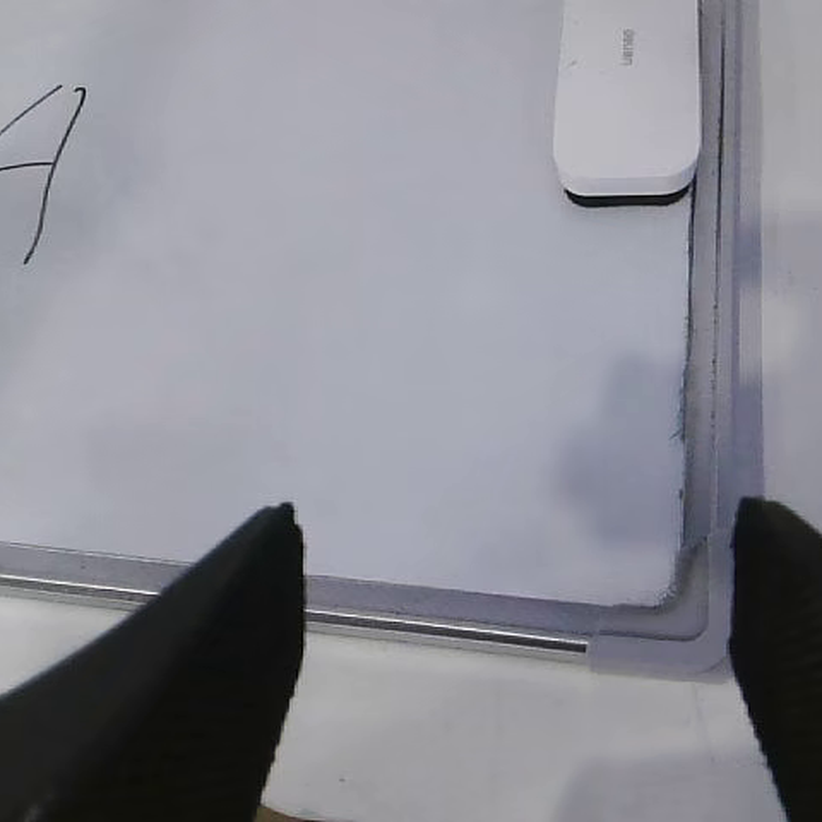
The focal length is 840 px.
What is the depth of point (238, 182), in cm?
40.9
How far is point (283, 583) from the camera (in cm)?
11.1
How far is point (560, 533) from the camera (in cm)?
30.0
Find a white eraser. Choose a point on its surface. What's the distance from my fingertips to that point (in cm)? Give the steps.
Where the fingertips would meet: pixel (513, 555), depth ≈ 12.1 cm
White eraser: pixel (629, 55), depth ≈ 37.3 cm
Ahead = object depth - fingertip depth = 37.3 - 12.1 = 25.2 cm
Right of the fingertips ≈ 4.9 cm
Down from the fingertips ≈ -16.9 cm
Distance = √(ahead² + right² + down²) = √(25.2² + 4.9² + (-16.9)²) = 30.7 cm
